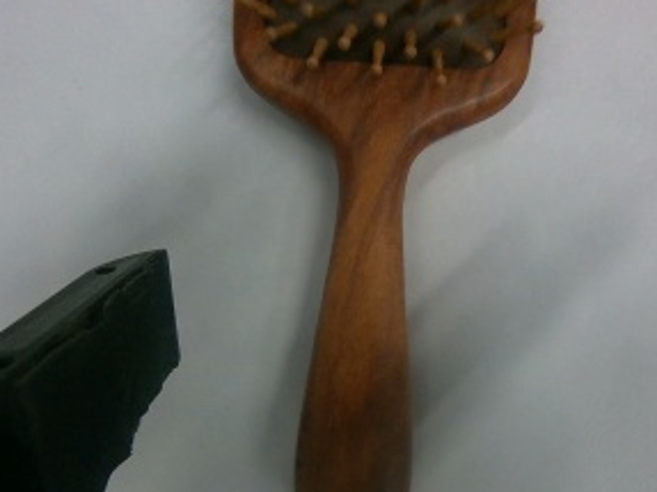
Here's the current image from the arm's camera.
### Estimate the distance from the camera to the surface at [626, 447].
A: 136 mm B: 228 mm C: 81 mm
A

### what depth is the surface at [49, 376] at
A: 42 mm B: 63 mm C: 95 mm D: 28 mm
B

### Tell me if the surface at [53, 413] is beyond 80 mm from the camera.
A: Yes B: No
B

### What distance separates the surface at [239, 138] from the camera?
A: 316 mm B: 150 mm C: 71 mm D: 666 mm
B

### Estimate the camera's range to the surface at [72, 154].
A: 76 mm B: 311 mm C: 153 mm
C

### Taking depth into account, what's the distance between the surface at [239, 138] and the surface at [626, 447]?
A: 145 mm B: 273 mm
A

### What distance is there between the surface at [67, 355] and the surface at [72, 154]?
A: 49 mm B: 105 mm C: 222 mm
B

